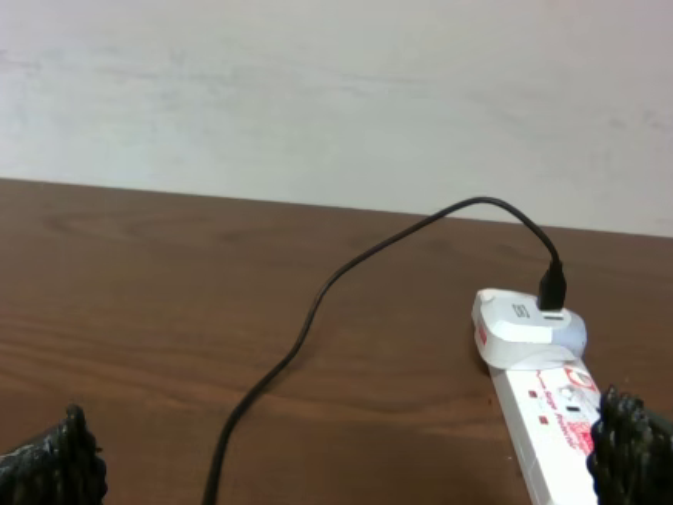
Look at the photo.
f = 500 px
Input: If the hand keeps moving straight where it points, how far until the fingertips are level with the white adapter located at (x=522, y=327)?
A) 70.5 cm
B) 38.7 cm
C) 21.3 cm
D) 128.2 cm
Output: C
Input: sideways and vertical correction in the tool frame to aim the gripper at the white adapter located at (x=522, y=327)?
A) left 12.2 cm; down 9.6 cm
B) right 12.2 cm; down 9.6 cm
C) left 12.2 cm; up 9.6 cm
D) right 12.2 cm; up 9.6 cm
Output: B
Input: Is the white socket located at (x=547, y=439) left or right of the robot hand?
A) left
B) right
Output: B
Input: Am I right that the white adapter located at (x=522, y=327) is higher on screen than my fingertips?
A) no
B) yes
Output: B
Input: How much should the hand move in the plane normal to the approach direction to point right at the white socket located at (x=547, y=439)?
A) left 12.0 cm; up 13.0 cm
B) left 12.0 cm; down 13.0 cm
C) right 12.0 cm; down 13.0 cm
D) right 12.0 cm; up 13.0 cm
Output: C
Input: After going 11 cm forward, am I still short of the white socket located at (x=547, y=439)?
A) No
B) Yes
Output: B
